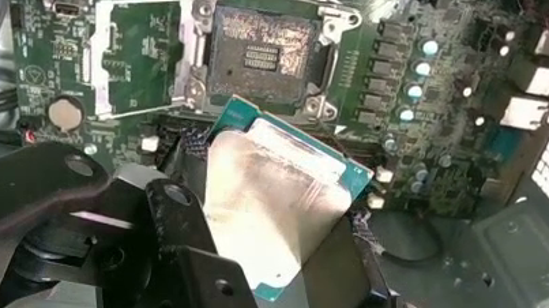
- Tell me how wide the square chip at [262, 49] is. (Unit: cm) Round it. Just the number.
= 6
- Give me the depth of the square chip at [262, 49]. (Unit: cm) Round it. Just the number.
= 31
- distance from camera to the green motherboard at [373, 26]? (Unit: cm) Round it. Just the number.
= 30
